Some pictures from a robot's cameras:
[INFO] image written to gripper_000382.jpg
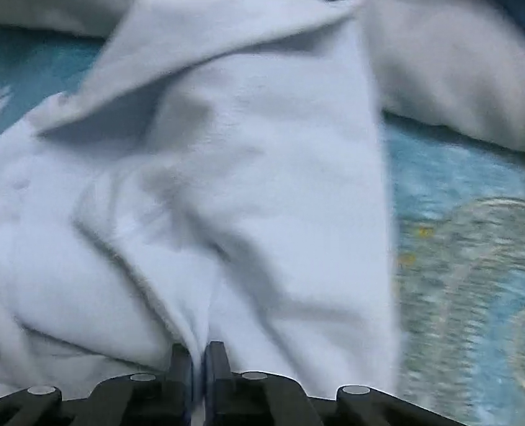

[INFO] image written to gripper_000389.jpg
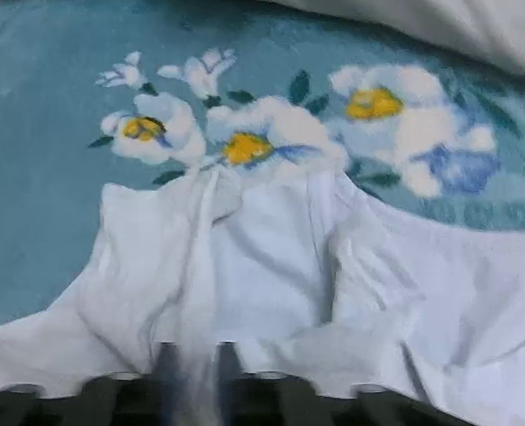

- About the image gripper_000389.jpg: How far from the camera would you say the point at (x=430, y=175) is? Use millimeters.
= 234
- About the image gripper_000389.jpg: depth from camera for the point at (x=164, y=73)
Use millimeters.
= 281
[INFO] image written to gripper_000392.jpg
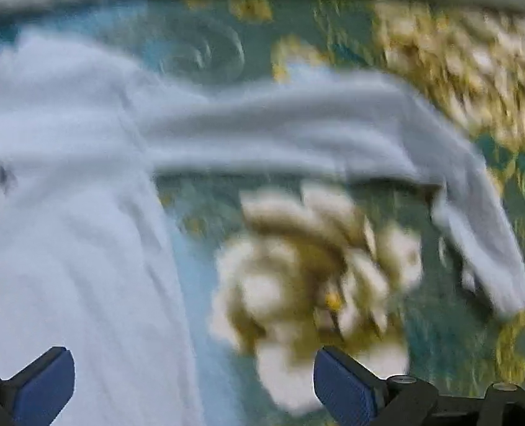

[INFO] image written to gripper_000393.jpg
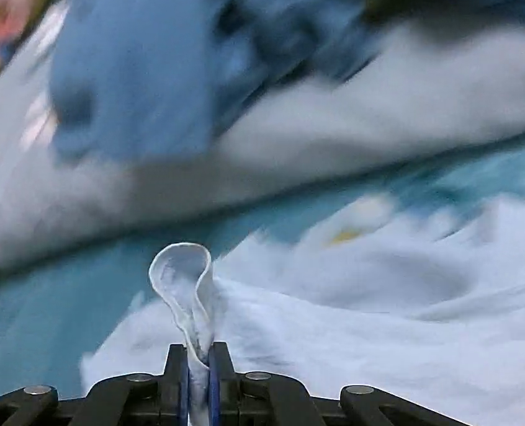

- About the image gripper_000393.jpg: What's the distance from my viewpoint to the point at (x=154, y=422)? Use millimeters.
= 83
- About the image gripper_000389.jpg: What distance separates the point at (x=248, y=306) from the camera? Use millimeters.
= 201
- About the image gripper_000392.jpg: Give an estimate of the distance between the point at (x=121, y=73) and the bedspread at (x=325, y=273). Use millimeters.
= 216
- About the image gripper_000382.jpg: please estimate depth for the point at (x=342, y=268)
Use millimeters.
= 142
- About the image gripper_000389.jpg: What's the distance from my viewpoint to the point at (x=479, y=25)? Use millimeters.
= 221
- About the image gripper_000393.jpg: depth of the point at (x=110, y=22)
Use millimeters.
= 261
